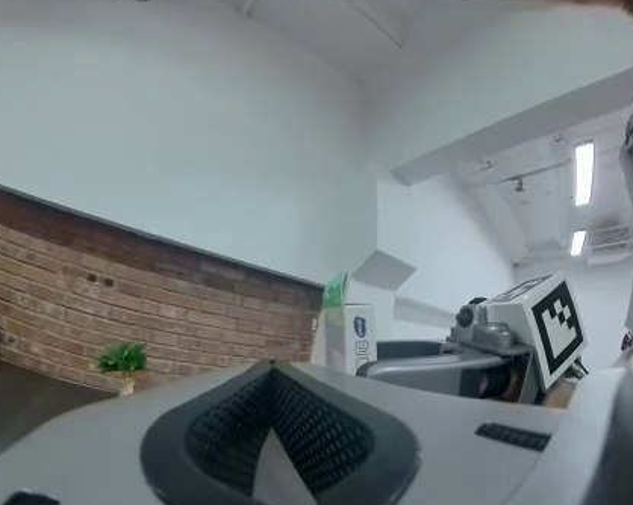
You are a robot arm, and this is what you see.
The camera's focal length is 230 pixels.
1. Checking: how far is point <117, 147> from my camera right now in inches?
25.0 inches
2. What's the camera depth reading for point <406, 263> in inches?
50.8 inches
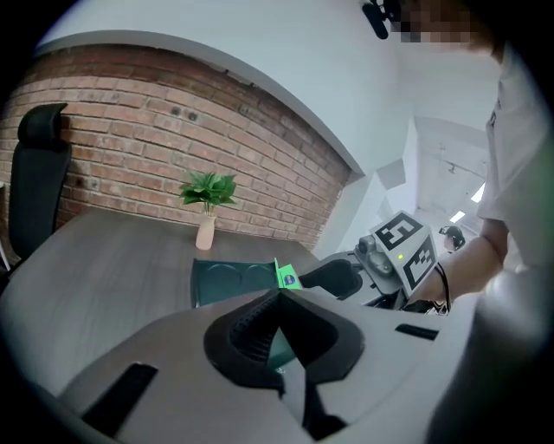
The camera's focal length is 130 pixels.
3. Checking: how far is point <280, 146> from my camera right now in inches?
23.9 inches
4. What's the camera depth reading for point <193, 148> in inches?
17.1 inches
